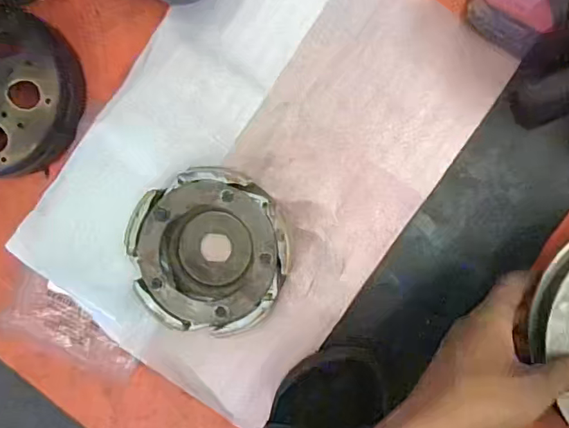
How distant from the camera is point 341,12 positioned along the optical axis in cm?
42.8

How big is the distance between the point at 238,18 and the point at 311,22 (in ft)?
0.21

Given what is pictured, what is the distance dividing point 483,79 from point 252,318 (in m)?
0.27

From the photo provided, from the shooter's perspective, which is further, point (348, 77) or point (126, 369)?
point (126, 369)

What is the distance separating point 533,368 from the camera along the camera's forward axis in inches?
11.95

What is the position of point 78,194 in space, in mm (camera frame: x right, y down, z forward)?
(-191, -18, 453)

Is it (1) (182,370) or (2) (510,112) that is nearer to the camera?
(2) (510,112)

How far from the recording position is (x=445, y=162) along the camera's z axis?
0.42 m

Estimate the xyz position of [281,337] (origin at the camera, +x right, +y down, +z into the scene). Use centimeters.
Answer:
(-0.3, 11.0, 45.1)

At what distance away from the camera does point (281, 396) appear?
0.45 meters

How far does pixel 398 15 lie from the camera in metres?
0.42

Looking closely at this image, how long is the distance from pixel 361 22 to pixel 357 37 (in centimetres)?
1.2

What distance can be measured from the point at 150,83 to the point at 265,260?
0.19 metres

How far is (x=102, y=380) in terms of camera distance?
0.49 metres

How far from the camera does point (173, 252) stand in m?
0.45

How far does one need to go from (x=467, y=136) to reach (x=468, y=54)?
66 mm

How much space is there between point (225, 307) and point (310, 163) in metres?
0.14

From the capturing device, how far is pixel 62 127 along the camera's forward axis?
454 millimetres

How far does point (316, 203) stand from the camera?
44.2 centimetres

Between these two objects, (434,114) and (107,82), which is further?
(107,82)

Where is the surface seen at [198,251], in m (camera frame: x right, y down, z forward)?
(-0.079, 0.035, 0.457)
